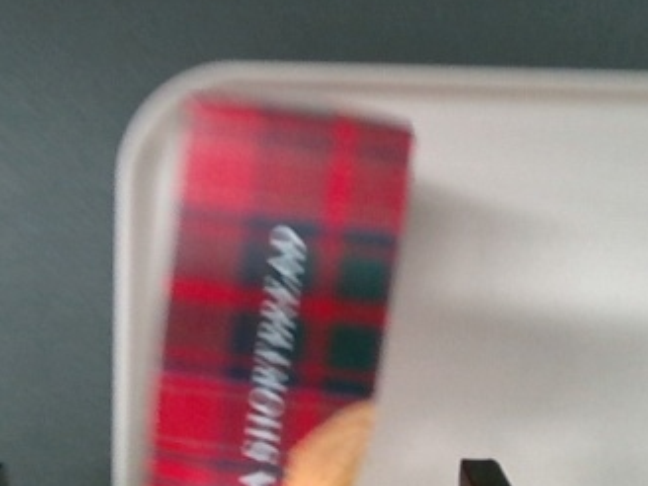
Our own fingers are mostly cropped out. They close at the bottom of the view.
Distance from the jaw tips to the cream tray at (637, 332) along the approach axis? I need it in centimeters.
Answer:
7.7 centimeters
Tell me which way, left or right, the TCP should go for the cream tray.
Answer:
right
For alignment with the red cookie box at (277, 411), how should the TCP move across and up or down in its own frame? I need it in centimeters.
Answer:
right 1.1 centimeters and up 2.4 centimeters
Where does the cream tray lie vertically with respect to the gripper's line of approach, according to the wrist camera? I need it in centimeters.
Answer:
up 0.5 centimeters
